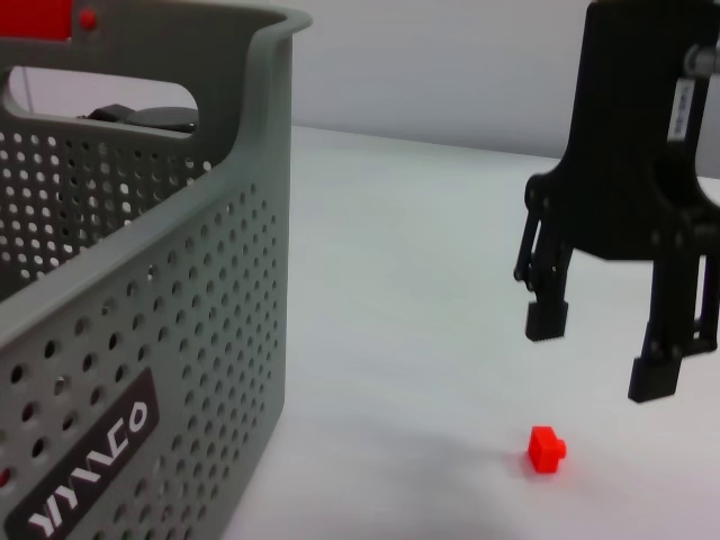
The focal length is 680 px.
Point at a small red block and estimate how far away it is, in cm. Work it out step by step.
Pixel: (547, 448)
Edge pixels: (546, 426), (546, 474)
Size in the image = 474 − 426 = 48 px
Real size ≈ 2.2 cm
Depth = focal length × real size / size in the image = 680 × 2.2 / 48 = 31.2 cm
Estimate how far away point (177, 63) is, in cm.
31.7
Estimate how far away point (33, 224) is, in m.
0.386
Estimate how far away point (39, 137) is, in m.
0.361
